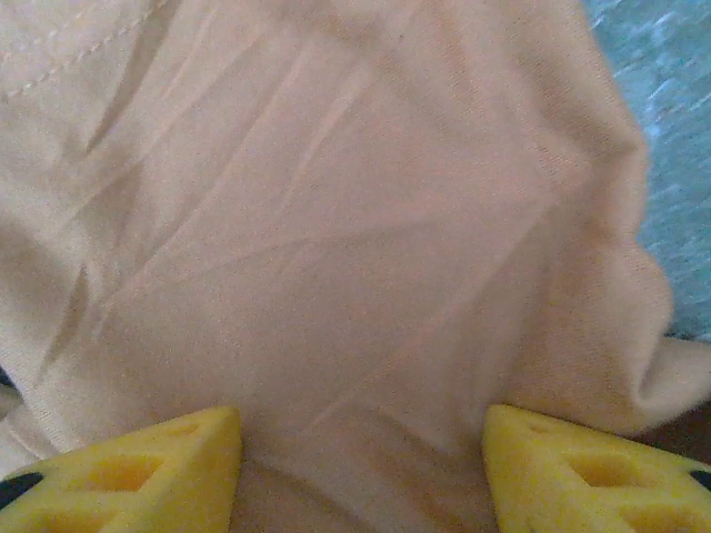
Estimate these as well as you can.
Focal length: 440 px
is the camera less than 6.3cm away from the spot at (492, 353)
no
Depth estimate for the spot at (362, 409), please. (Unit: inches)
3.9in
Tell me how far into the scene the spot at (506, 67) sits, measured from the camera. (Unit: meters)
0.081m
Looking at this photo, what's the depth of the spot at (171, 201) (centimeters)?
9.7cm
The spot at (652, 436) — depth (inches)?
3.3in
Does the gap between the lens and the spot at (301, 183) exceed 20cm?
no
